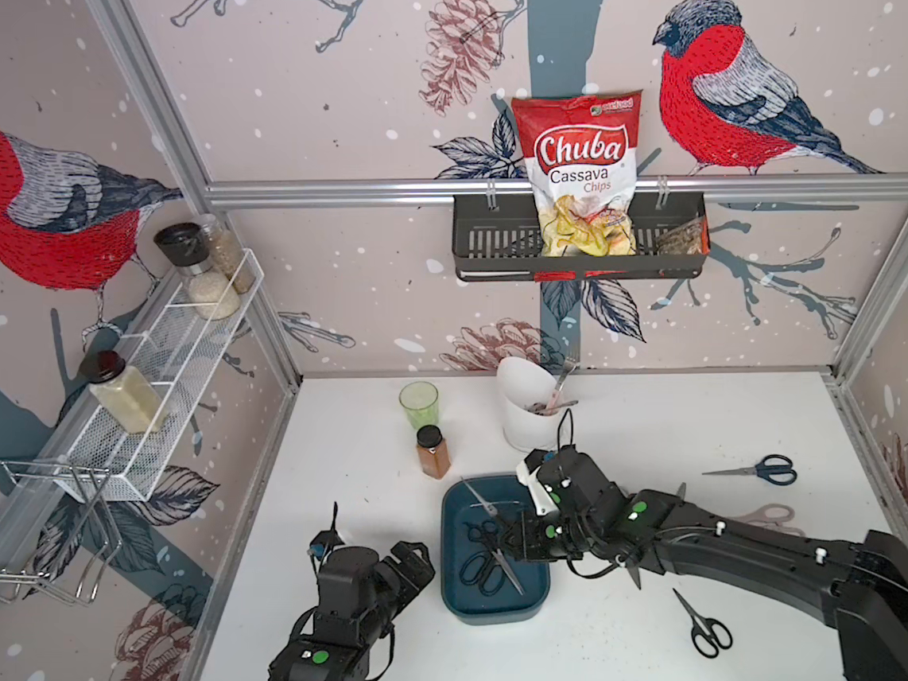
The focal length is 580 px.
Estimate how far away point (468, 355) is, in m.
1.249
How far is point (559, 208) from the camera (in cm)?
86.1
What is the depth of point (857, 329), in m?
1.196
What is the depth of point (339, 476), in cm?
107.0
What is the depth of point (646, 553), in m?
0.605
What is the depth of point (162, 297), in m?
0.844
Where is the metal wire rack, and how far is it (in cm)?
(29, 528), 59.7 cm
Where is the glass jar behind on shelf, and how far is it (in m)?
(227, 251), 0.862 m
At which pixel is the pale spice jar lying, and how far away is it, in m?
(129, 396), 0.676 m
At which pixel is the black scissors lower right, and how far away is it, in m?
(709, 635), 0.870 m
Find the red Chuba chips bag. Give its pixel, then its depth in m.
(583, 180), 0.839 m
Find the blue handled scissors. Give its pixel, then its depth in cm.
(778, 468), 107.0 cm
